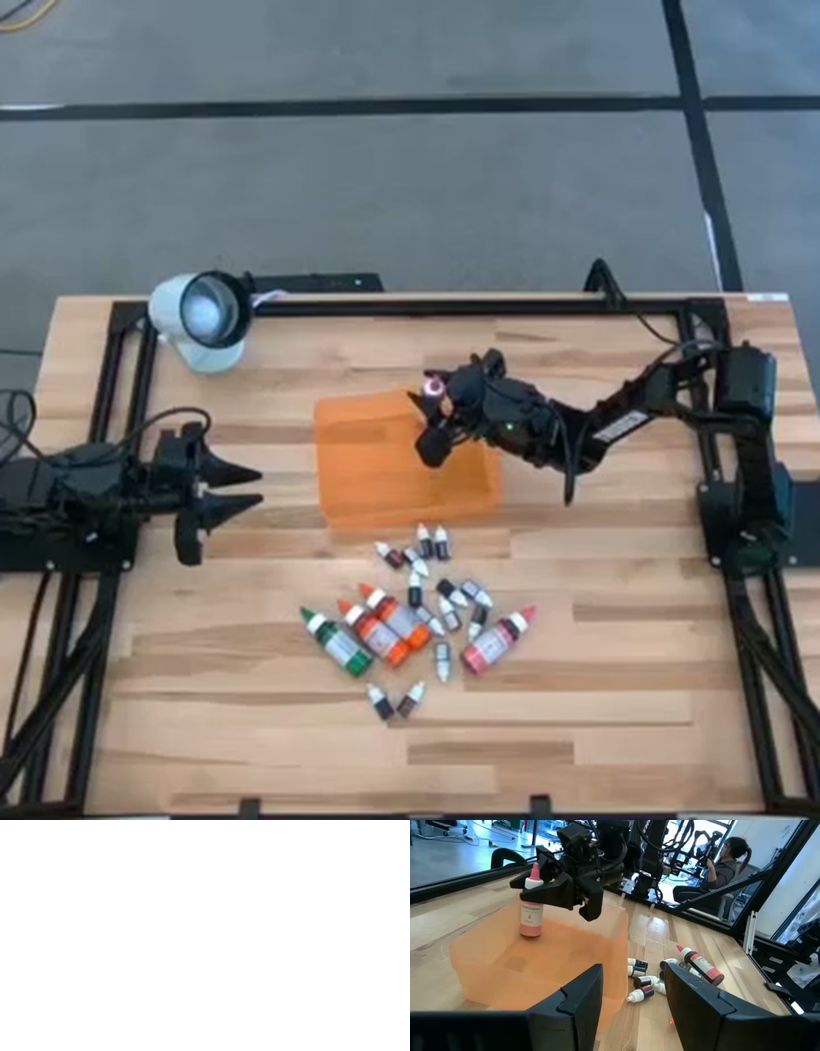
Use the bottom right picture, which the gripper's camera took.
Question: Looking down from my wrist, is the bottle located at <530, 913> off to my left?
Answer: Yes.

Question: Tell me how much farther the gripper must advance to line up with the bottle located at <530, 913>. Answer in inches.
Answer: Looks like 8.9 inches.

